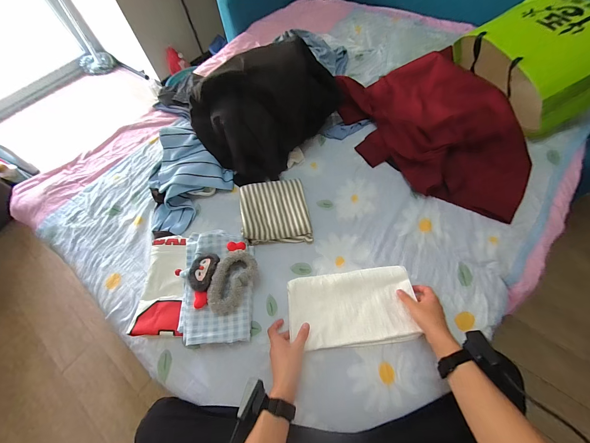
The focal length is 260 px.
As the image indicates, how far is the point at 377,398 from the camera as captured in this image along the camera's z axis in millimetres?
554

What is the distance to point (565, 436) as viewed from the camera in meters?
0.797

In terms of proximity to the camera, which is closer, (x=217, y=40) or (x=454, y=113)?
(x=454, y=113)

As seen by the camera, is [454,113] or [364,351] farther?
[454,113]

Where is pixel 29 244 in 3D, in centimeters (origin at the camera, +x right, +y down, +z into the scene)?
(-131.6, 11.4, 128.5)

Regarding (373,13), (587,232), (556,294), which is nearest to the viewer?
(556,294)

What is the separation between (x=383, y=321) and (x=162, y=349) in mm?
536

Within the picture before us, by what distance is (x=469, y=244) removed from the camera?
2.343 ft

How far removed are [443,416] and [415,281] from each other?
0.295 metres

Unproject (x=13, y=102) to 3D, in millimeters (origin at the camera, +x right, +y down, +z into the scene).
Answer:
(-1959, -826, 1803)

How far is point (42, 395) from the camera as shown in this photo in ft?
3.228

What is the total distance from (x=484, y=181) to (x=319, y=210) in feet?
1.646

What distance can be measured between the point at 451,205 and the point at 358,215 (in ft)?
0.910

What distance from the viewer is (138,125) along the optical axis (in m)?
1.066

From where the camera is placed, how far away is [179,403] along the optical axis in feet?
1.878

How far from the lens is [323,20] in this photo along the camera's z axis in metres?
1.403

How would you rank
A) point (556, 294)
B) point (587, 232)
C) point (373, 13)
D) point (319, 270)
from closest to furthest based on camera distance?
point (319, 270), point (556, 294), point (587, 232), point (373, 13)

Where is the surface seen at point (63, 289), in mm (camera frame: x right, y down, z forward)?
(-1025, 304, 1150)

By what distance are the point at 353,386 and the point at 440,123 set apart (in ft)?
2.635

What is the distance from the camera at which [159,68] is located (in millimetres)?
1786

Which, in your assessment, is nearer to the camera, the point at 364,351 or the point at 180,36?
the point at 364,351

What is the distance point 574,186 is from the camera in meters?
0.793

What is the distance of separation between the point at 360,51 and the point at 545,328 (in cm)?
135.6
